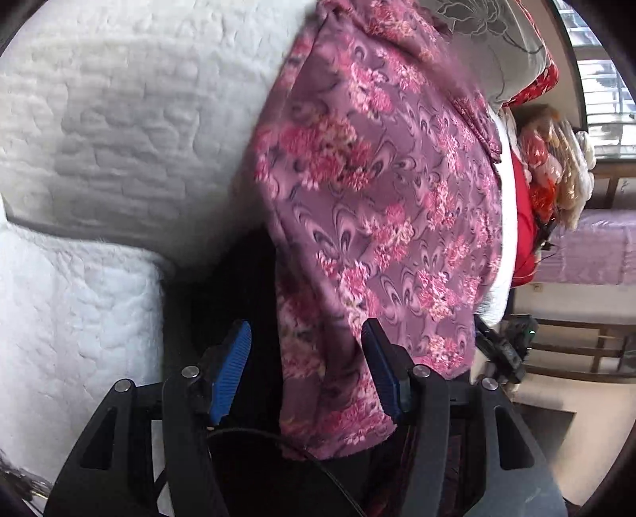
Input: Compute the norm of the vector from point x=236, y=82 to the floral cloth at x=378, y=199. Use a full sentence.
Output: distance from point x=236, y=82 to the floral cloth at x=378, y=199 is roughly 12.4 centimetres
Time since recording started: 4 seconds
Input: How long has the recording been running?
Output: 4 seconds
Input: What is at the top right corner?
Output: It is a window with bars across it.
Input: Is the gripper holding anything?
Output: No, its jaws are open and nothing is clearly held between them.
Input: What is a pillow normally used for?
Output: It is used to support the head while resting or sleeping.
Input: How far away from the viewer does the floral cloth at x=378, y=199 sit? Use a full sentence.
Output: From the lens, the floral cloth at x=378, y=199 is about 17.0 centimetres away.
